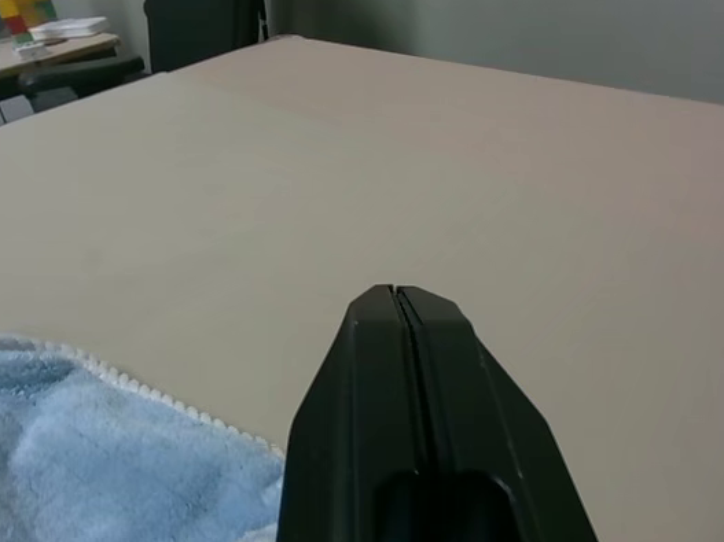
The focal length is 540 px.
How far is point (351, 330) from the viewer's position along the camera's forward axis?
0.076 m

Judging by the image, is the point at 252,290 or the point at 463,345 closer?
the point at 463,345

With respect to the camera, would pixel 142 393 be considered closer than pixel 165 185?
Yes

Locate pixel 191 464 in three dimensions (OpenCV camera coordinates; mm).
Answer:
(-57, 65, 181)

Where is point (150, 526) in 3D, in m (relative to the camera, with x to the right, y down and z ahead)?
(-0.065, 0.078, 0.165)

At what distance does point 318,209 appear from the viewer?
33.8cm

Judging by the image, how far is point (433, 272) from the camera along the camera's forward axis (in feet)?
0.891

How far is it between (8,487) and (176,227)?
7.56 inches

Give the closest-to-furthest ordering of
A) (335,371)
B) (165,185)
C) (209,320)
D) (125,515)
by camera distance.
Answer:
1. (335,371)
2. (125,515)
3. (209,320)
4. (165,185)

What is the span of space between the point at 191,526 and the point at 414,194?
234 millimetres

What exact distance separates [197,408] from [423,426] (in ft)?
0.541

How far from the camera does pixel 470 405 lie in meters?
0.066

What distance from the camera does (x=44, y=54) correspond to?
3.710 ft

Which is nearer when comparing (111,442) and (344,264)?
(111,442)

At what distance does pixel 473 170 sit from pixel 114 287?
0.233 m

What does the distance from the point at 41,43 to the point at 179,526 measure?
1.394 metres

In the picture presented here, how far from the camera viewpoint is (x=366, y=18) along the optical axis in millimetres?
863

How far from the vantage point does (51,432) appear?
0.194m

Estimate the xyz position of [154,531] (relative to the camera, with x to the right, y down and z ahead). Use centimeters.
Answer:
(-6.3, 7.9, 16.4)

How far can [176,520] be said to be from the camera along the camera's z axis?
166 millimetres

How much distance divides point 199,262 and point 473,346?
0.252 meters

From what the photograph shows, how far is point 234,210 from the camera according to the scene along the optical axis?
35.2 cm

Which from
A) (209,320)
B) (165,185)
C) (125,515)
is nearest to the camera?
(125,515)
